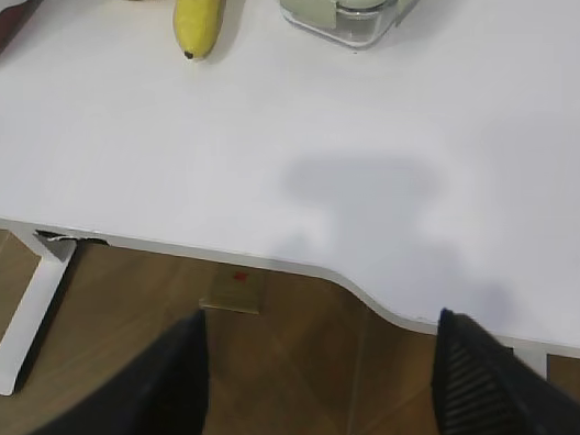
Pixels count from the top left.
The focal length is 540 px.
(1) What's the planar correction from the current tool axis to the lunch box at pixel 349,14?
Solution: Right by 0.026 m, up by 0.059 m.
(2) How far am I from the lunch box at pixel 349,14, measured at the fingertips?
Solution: About 0.298 m.
